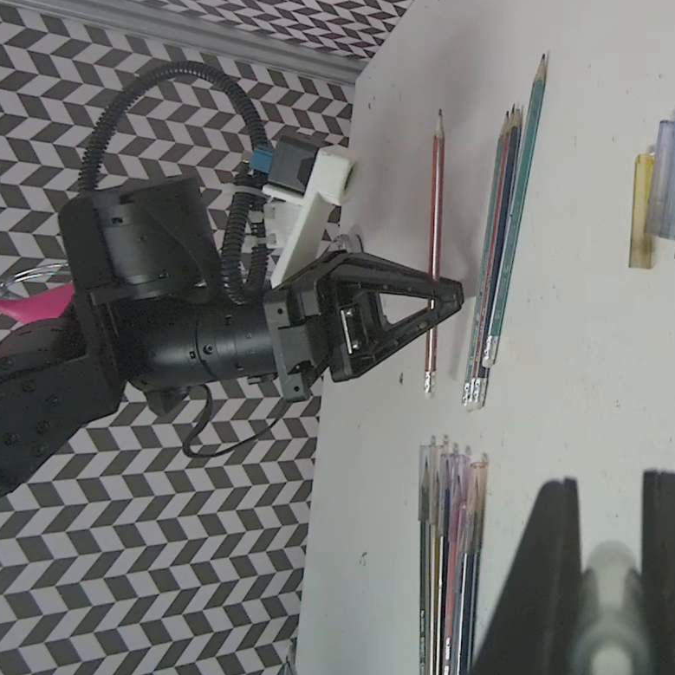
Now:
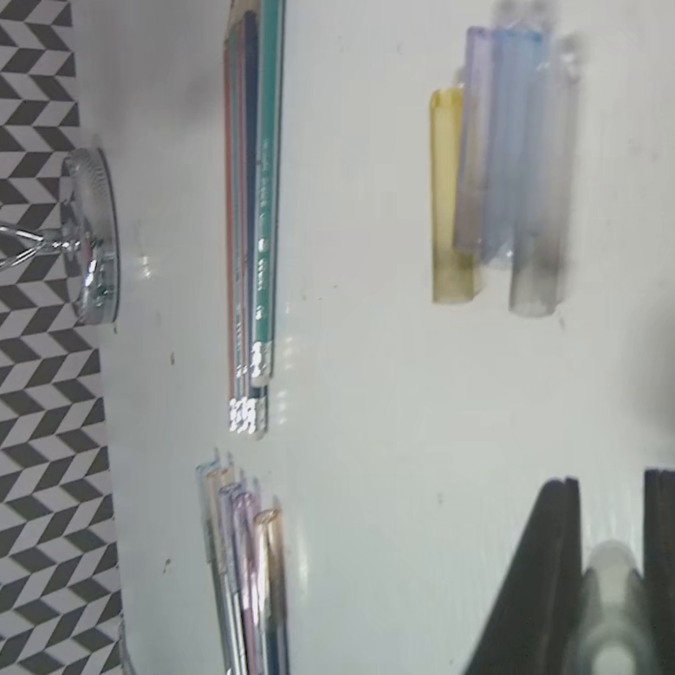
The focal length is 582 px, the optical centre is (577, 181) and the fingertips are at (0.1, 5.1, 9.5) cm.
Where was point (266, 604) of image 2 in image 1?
[469, 536]
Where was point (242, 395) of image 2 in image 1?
[473, 377]
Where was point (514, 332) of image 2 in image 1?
[673, 278]
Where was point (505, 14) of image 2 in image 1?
out of view
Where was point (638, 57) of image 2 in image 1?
out of view
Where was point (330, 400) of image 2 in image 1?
[539, 361]
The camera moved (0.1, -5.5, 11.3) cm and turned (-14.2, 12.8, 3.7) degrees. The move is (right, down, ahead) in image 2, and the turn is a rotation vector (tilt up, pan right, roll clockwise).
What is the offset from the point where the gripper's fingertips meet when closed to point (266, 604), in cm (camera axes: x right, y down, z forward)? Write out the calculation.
Match in image 1: (469, 536)
Lens distortion: small
With the camera's turn undone = (469, 536) rotated by (14.2, -12.8, -3.7) degrees = (365, 385)
Disparity in y = 385 - 604 = -219 px
Pixels from centre = 385 - 181 = 204 px
Depth = (focal length * move down - pixels from centre * move ahead) / disparity = (582 * (-5.5) - 204 * 11.3) / (-219) = (-3201 - 2305.2) / (-219) = -5506.2 / (-219) = 25.1 cm
Right of the camera ~ -13.6 cm
Down from the camera ~ 17.1 cm
From the fingertips = (right, down, depth) - fingertips = (-13.6, 17.1, 25.1) - (0.1, 5.1, 9.5) = (-13.7, 12.0, 15.6) cm
Between the fingers? no
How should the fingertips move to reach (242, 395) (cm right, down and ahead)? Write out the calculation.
Match in image 1: (473, 377)
Lens distortion: small
With the camera's turn undone = (473, 377) rotated by (14.2, -12.8, -3.7) degrees = (349, 243)
Disparity in y = 243 - 395 = -152 px
Pixels from centre = 243 - 181 = 62 px
Depth = (focal length * move down - pixels from centre * move ahead) / disparity = (582 * (-5.5) - 62 * 11.3) / (-152) = (-3201 - 700.6) / (-152) = -3901.6 / (-152) = 25.7 cm
Right of the camera ~ -15.0 cm
Down from the camera ~ 8.9 cm
From the fingertips = (right, down, depth) - fingertips = (-15.0, 8.9, 25.7) - (0.1, 5.1, 9.5) = (-15.1, 3.8, 16.2) cm
Between the fingers? no
